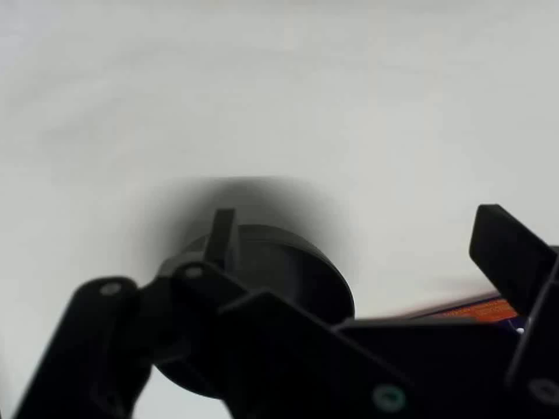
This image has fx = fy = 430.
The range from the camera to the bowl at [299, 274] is 0.402 meters.
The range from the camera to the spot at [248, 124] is 0.356 meters.
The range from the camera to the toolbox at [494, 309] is 0.427 meters.
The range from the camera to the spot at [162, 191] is 0.375 meters.
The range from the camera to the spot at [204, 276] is 0.109 meters.
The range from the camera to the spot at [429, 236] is 0.402 meters.
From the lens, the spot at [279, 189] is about 0.380 meters away.
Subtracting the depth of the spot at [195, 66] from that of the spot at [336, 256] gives 0.072 meters.
